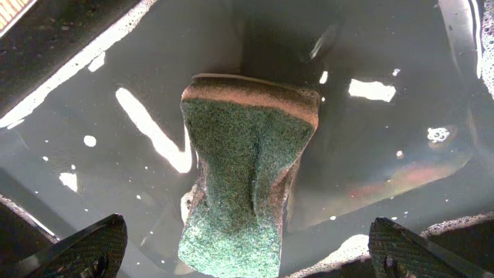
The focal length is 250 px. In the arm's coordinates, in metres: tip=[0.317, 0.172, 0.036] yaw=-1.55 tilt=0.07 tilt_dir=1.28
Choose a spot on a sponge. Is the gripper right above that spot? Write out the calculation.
Sponge: pixel (247, 163)
Where the gripper would land: (247, 213)
Offset right in the picture ≈ -0.001 m
Offset up in the picture ≈ 0.022 m
Picture right, in the arm's axes = (cos(yaw), sin(yaw)) = (cos(-1.55), sin(-1.55)) = (0.021, -1.000)
Picture up, in the arm's axes = (-sin(yaw), cos(yaw)) = (1.000, 0.021)
Move = offset right · picture right + offset up · picture up = -0.001 · (0.021, -1.000) + 0.022 · (1.000, 0.021) = (0.022, 0.001) m
Target = tip + move = (0.317, 0.172) + (0.022, 0.001) = (0.339, 0.173) m
Length of the move = √(0.022² + 0.001²) = 0.022 m
Lined up (within 0.02 m)? 0.022 ≥ 0.02, so no
